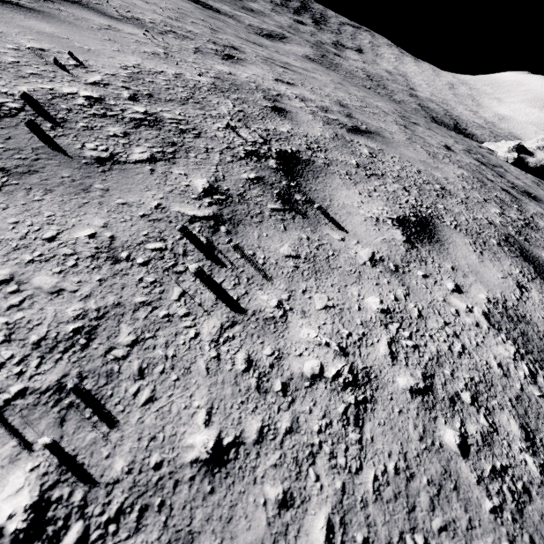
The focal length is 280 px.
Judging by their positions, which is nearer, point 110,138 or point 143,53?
point 110,138

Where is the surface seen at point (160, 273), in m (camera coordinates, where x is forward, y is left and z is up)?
(0.99, 0.39, -0.01)

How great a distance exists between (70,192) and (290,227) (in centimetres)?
97

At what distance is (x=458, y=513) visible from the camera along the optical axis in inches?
29.5

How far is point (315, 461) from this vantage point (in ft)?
2.38

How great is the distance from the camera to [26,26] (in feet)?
7.21

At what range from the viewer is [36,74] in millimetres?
1700

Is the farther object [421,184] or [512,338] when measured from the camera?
[421,184]

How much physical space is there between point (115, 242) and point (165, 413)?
0.63m

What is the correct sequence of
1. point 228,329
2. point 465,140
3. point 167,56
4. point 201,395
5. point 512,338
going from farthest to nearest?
point 465,140, point 167,56, point 512,338, point 228,329, point 201,395

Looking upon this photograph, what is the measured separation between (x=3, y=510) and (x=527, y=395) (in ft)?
5.47

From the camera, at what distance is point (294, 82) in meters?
5.23

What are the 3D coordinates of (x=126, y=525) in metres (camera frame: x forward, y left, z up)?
(0.54, 0.28, -0.48)

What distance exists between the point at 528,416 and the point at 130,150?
6.98 feet

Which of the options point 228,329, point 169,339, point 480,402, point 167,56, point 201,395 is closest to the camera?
point 201,395

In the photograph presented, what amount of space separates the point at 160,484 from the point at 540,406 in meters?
1.42

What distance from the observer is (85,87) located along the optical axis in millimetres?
1803

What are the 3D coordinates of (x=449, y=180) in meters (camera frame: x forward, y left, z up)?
(3.55, -2.22, 1.15)

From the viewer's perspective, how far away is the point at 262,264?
1.21 meters

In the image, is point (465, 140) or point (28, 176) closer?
point (28, 176)

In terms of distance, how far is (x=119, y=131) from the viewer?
1.57 m

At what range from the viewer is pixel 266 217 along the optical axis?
1484mm

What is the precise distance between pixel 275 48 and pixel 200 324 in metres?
14.7
